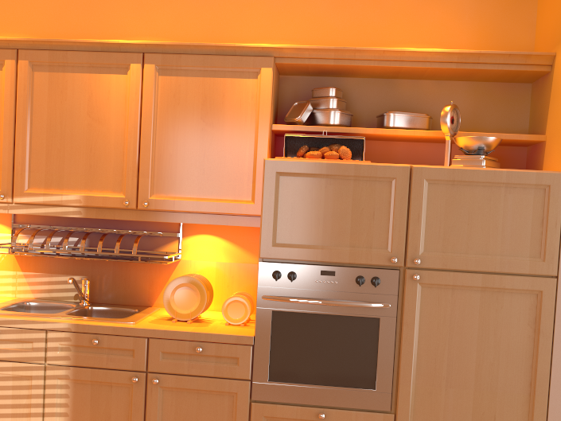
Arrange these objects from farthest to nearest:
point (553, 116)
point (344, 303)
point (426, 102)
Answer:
1. point (426, 102)
2. point (553, 116)
3. point (344, 303)

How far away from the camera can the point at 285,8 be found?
3.51m

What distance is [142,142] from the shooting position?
3.23m

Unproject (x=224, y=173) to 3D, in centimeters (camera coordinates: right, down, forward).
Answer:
(-25, -17, 321)

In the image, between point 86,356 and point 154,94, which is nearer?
point 86,356

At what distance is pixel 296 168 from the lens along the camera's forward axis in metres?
2.91

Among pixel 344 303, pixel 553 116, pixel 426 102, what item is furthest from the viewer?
pixel 426 102

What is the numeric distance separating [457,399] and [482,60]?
4.76ft

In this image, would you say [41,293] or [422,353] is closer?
[422,353]

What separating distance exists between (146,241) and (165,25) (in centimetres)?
109

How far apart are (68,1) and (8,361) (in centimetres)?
181

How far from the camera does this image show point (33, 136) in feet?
10.7

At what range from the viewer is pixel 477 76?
3.30m

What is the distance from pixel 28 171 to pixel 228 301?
44.2 inches

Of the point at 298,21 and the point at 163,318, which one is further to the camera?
the point at 298,21

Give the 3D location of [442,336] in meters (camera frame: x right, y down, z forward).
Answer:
(0.66, 0.51, 2.88)

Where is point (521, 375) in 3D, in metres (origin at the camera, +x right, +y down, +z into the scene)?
(0.97, 0.66, 2.85)

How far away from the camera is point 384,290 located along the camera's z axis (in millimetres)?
2885

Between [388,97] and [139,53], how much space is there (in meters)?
1.20

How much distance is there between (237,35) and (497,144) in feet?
4.53

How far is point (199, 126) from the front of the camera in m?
3.22

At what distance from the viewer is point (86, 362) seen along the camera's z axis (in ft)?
9.75

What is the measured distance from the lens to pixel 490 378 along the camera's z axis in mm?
2862
